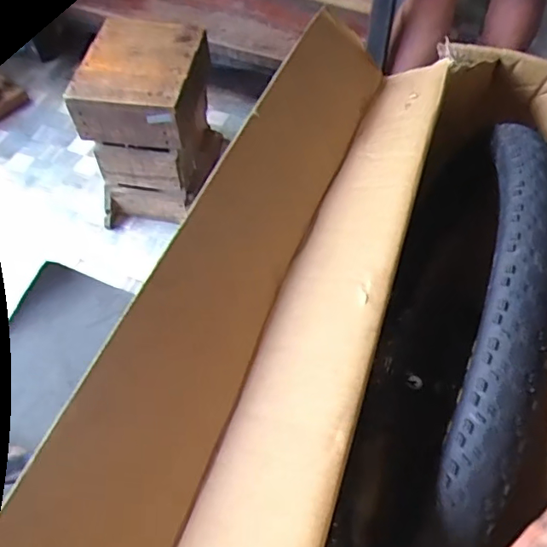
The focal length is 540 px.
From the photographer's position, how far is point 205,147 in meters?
1.454

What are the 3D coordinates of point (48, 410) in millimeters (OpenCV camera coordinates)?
(-496, 302, 1188)

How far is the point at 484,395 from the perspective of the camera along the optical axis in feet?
1.387

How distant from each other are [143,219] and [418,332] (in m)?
0.874

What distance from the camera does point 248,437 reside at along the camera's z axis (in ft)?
1.356

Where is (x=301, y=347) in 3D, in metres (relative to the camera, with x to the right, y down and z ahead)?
(0.024, 0.063, 0.456)

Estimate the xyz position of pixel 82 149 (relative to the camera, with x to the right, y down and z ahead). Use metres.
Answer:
(-0.551, -0.357, 1.546)

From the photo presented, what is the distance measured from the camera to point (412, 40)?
53.56 inches

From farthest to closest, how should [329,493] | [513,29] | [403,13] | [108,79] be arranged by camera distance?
[513,29], [403,13], [108,79], [329,493]

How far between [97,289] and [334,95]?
88.5 cm

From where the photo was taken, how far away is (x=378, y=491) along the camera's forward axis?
2.527 feet

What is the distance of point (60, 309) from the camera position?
1.297 meters

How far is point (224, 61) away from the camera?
152.0 cm

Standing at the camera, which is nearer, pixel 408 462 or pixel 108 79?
pixel 408 462

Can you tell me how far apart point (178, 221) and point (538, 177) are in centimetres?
105.3

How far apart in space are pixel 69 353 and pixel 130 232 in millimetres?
349

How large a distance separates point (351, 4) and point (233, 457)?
1567mm

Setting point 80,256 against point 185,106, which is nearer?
point 185,106

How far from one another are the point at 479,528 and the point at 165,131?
3.231ft

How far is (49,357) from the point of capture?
1.247 m

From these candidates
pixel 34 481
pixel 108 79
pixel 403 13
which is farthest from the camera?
pixel 403 13

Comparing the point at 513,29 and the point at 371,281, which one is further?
the point at 513,29

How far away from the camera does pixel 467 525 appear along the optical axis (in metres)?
0.421
